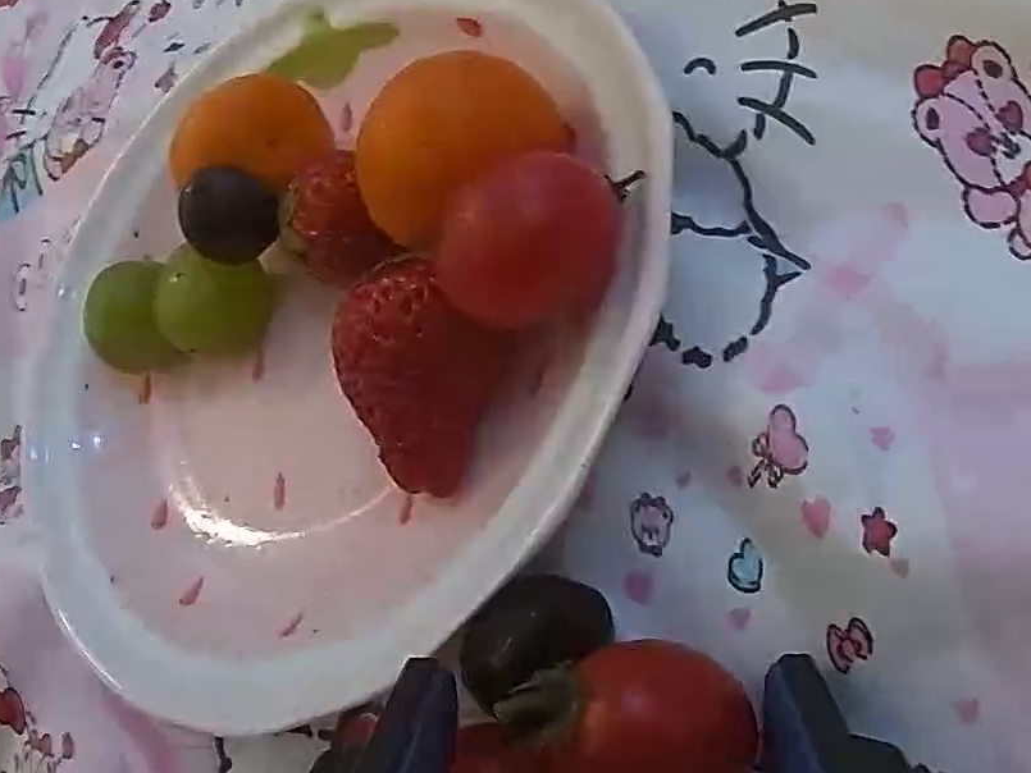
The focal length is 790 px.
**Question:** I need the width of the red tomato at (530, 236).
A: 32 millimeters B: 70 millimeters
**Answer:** A

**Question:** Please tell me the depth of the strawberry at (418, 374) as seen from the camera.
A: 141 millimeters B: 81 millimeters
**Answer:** A

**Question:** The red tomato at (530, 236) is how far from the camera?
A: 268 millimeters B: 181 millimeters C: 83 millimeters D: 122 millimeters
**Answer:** D

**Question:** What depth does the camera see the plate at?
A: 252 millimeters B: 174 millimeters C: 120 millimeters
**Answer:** B

